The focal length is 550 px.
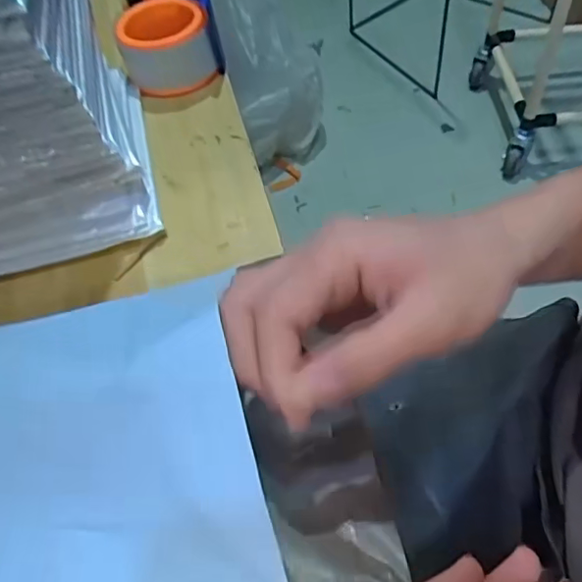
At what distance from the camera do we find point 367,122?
5.171 ft

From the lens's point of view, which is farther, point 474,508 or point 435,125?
point 435,125

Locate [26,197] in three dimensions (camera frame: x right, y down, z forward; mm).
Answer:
(-166, -59, 365)

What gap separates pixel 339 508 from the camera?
0.235m

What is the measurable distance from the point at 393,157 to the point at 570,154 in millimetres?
480

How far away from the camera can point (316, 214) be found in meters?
1.414

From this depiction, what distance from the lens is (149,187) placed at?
389mm

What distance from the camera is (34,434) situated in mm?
226

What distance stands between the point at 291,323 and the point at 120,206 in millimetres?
208

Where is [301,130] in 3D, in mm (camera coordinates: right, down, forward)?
(32, -432, 1477)

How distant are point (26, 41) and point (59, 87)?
3.4cm

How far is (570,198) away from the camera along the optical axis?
0.269 m

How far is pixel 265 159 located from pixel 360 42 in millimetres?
730

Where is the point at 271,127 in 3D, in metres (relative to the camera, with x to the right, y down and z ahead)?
(-0.047, -0.413, 1.397)

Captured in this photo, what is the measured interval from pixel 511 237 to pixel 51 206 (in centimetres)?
28.8

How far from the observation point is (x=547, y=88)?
1542 millimetres

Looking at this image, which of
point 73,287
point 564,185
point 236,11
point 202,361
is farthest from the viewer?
point 236,11

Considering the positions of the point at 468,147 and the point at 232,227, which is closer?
the point at 232,227

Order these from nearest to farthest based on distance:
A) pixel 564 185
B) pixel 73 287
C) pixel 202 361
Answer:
pixel 202 361 < pixel 564 185 < pixel 73 287

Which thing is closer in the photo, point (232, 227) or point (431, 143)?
point (232, 227)

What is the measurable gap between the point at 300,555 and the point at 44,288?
23.5cm

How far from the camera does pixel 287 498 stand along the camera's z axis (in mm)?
246

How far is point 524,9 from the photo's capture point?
1.802 metres
